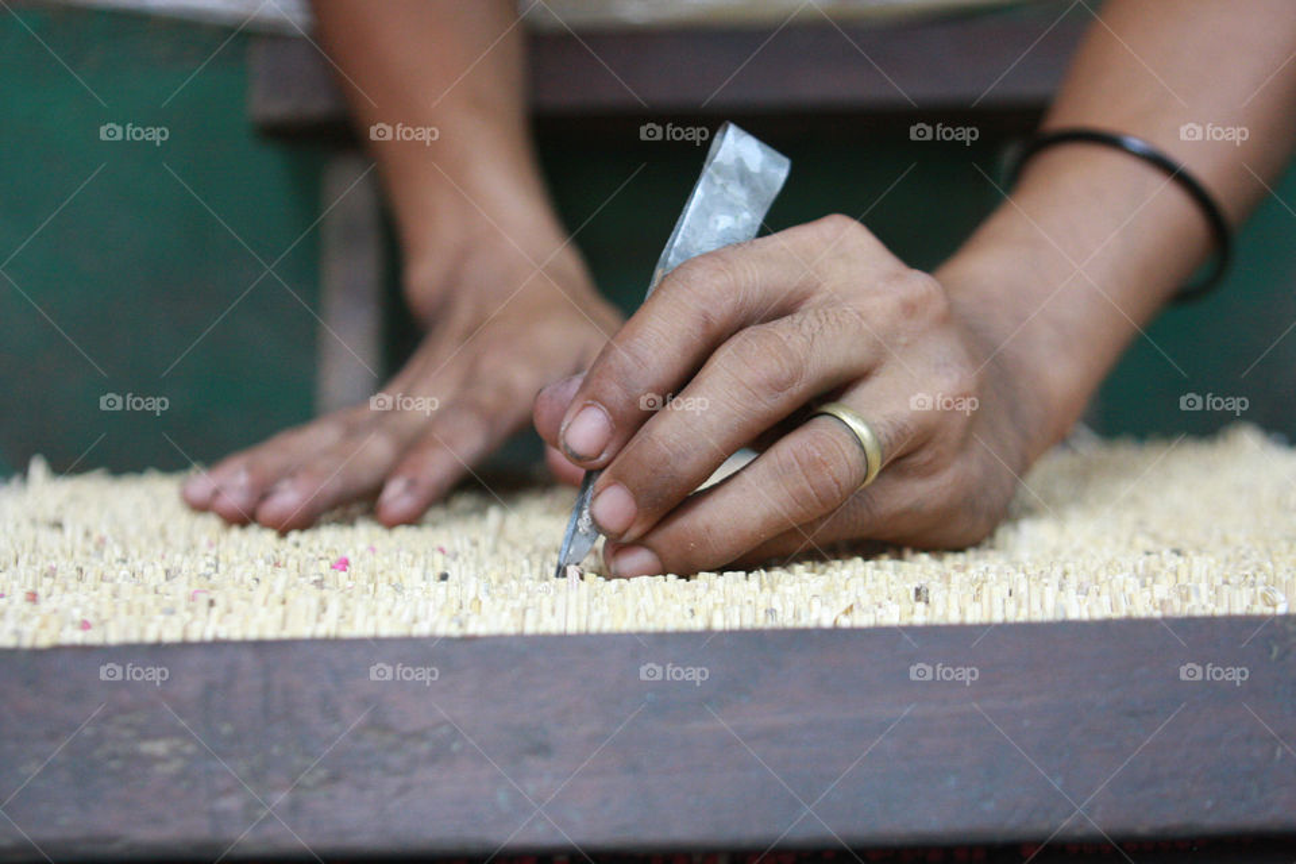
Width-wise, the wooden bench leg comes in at 27 mm.
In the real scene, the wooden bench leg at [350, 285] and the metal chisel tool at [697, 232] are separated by 309 mm, point to point.
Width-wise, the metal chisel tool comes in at 20 mm.
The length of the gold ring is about 18 mm.
